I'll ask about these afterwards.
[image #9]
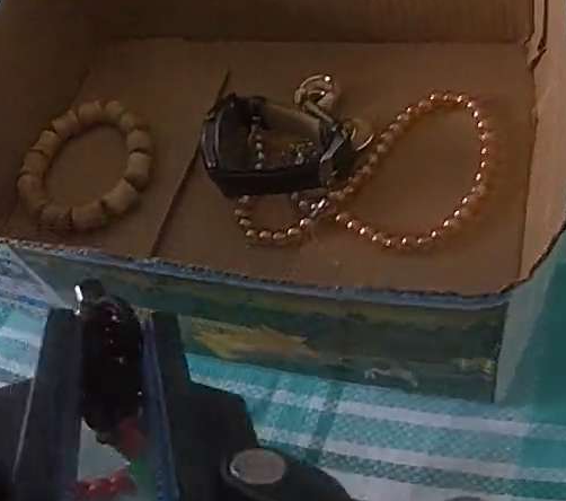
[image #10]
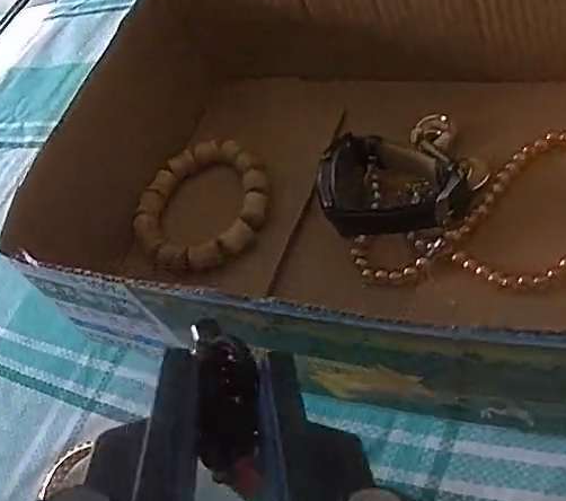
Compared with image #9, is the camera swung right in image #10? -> no
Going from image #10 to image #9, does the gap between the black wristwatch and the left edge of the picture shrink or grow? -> shrink
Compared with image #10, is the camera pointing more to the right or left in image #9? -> right
